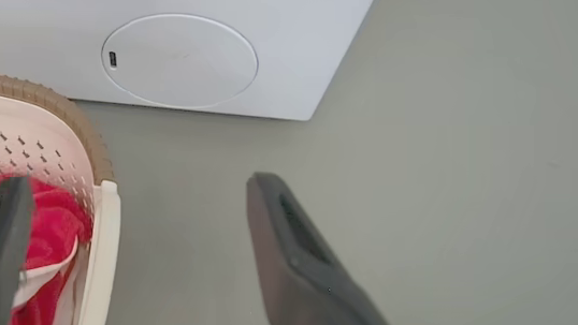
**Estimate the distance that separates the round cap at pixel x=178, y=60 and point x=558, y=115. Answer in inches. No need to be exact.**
Estimated: 13 in.

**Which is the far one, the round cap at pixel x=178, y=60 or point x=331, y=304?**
Probably the round cap at pixel x=178, y=60.

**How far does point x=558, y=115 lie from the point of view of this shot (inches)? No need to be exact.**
Around 20 in.

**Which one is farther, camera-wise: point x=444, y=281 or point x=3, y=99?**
Looks like point x=444, y=281.

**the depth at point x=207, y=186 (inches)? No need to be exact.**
Point x=207, y=186 sits about 16 in away.

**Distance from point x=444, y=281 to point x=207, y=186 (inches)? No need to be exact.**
Estimated: 7 in.

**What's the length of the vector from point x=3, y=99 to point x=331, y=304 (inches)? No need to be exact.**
approx 10 in

